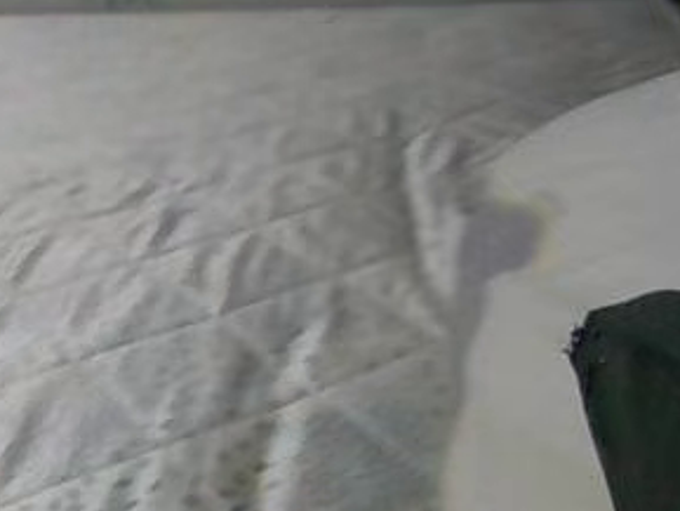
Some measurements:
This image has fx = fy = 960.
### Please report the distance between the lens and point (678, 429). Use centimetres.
Its depth is about 8.8 centimetres.

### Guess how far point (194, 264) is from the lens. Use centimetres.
The camera is 65.6 centimetres from point (194, 264).

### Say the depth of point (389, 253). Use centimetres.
67.5 centimetres, roughly.

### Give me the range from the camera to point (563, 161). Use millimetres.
Point (563, 161) sits about 463 millimetres away.

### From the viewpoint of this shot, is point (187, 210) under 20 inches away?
no

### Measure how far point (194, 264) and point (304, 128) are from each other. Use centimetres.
Approximately 27.5 centimetres.

